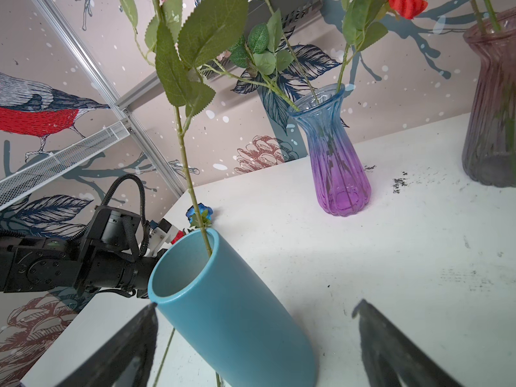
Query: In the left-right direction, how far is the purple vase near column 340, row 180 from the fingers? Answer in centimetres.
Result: 15.5 centimetres right
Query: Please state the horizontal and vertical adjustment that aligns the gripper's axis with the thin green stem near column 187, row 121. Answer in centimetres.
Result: 6.0 centimetres left / 5.2 centimetres up
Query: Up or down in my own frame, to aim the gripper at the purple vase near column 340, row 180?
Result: down
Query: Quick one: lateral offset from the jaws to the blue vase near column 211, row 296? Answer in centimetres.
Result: 3.4 centimetres left
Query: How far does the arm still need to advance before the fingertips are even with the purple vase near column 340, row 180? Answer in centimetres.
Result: 30.3 centimetres
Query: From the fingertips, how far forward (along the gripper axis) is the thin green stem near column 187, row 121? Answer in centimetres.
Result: 13.4 centimetres
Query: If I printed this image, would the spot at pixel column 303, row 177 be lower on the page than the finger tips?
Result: no
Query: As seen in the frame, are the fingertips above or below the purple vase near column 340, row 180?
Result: below
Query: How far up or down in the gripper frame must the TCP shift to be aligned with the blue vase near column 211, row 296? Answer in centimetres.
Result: 5.4 centimetres down
